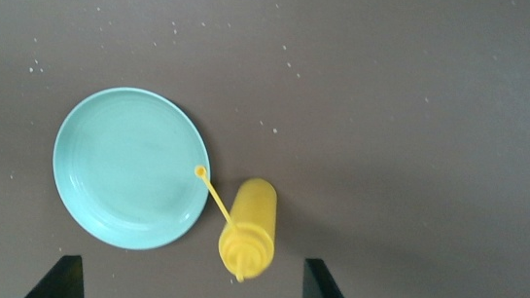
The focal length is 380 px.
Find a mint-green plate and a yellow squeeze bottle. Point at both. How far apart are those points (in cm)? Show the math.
Mint-green plate: pixel (128, 151), depth ~ 46.7 cm
Yellow squeeze bottle: pixel (248, 237), depth ~ 30.9 cm
Gap across the image ~ 15.0 cm
Depth gap = 46.7 - 30.9 = 15.8 cm
Total distance = sqrt(gap across the image**2 + depth gap**2) = sqrt(15.0**2 + 15.8**2) = 21.8 cm
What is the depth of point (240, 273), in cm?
31.4
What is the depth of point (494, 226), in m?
0.42
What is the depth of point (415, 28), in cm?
39.9
